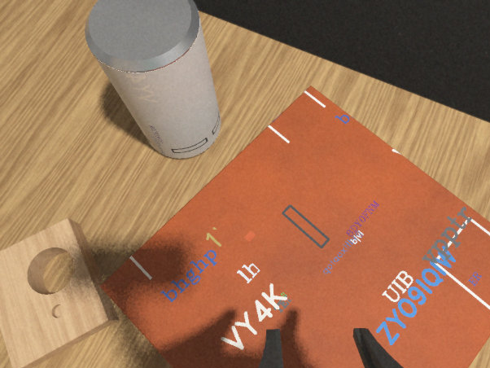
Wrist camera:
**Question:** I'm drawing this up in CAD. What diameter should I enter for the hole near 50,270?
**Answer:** about 0.03 m

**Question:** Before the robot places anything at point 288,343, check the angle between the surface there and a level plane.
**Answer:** about 0°

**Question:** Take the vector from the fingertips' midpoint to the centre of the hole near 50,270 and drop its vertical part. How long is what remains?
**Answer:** about 0.18 m

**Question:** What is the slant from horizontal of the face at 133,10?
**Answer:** about 0°

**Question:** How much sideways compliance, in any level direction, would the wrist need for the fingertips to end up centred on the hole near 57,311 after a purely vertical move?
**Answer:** about 0.16 m

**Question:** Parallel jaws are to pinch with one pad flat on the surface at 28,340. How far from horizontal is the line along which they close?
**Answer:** about 90°

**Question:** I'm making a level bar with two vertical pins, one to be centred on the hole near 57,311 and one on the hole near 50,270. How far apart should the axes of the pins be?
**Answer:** about 0.03 m

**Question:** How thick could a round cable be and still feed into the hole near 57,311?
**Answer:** about 0.01 m

